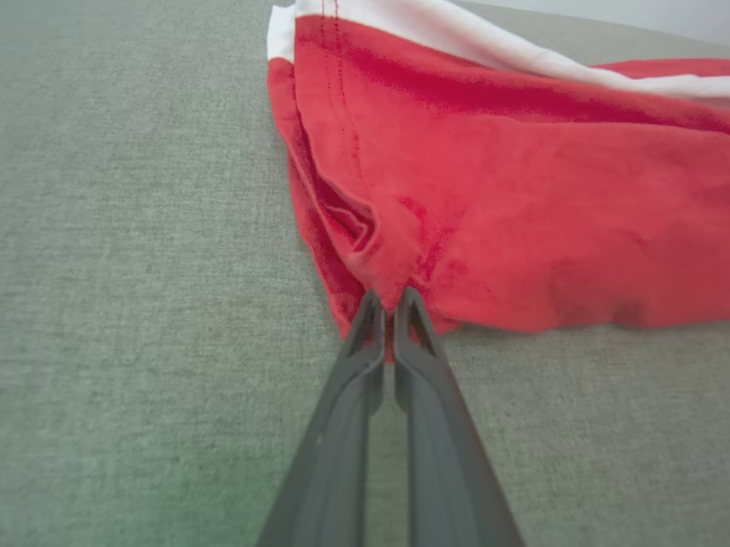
In camera coordinates, the point at <442, 14> has a depth of 16.4 centimetres.
Relative to the camera, the point at <253, 456> sits at a depth of 10.8 centimetres.
The depth at the point at <118, 266> is 13.5 centimetres.
From the camera's viewpoint, the closer of the point at <429, 102> and the point at <621, 307> is the point at <621, 307>.
Measured from the camera, the point at <45, 254> is 13.5 centimetres away.
The point at <621, 307> and the point at <45, 254> sit about 20.4 centimetres from each other.
